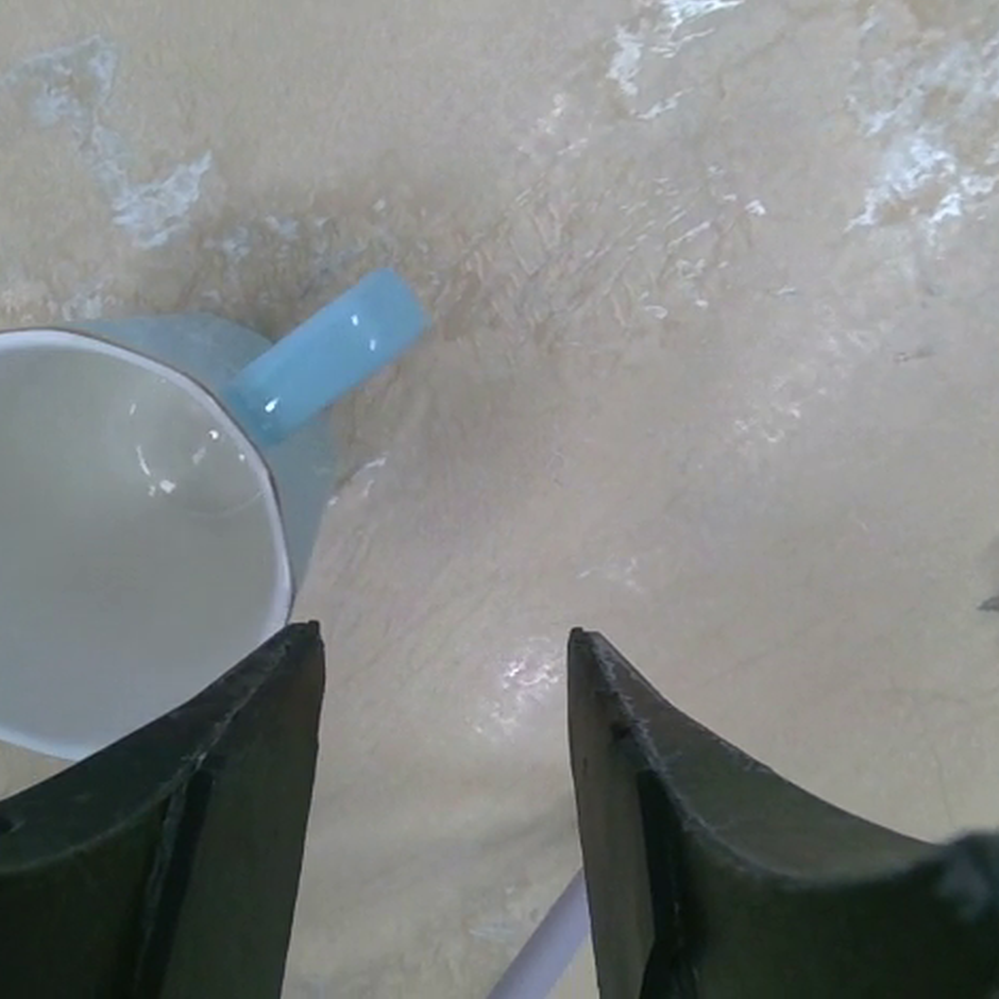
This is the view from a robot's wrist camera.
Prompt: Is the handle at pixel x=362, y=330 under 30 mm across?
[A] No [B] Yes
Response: [B]

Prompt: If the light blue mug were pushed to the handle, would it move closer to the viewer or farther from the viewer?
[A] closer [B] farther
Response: [A]

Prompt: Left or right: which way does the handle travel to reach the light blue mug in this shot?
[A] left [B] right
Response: [A]

